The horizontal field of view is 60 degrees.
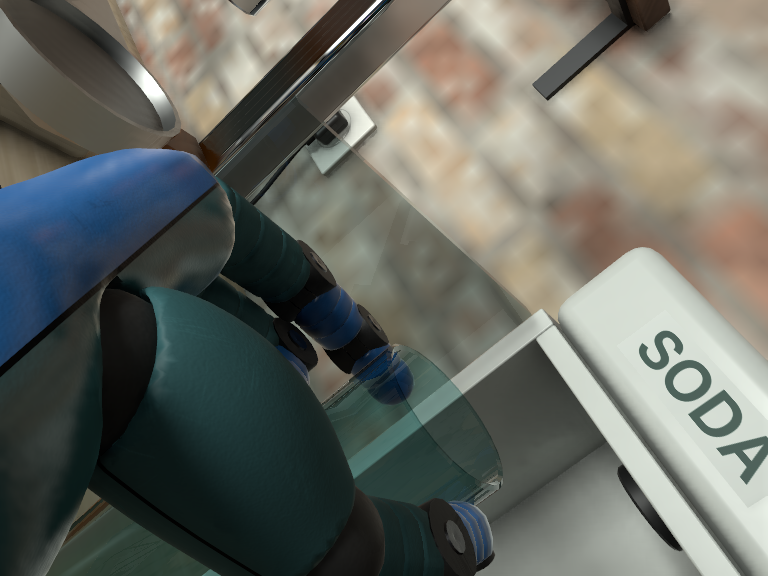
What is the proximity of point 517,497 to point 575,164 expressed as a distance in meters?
0.34

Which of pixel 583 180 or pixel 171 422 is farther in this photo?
pixel 583 180

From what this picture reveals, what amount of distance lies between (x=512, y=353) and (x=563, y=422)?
80mm

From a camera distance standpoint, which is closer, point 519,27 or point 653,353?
point 653,353

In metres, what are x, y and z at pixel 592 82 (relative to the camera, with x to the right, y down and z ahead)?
(0.197, -0.194, 0.627)

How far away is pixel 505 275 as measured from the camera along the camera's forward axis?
2.012ft

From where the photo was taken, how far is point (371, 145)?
75.2cm

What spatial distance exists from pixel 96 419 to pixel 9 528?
15 millimetres

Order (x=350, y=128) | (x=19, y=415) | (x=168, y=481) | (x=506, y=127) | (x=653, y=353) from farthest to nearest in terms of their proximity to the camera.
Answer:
1. (x=350, y=128)
2. (x=506, y=127)
3. (x=653, y=353)
4. (x=168, y=481)
5. (x=19, y=415)

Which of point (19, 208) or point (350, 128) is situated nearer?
point (19, 208)

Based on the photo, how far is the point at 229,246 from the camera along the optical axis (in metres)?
0.12

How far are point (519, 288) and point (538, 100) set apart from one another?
0.19 meters

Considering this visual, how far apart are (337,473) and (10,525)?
46mm

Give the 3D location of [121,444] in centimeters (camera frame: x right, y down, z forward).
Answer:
(-3.2, 1.9, 8.0)

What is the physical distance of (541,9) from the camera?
2.244ft

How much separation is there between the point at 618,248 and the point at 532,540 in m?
0.28

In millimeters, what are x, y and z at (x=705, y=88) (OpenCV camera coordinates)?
(275, -170, 567)

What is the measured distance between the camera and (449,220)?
66.5 centimetres

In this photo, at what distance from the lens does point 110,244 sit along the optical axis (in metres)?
0.09

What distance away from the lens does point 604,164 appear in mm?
595

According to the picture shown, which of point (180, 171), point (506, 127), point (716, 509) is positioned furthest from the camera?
point (506, 127)

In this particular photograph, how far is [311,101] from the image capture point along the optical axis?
0.43 metres

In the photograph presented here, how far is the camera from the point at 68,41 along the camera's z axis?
37.5 cm
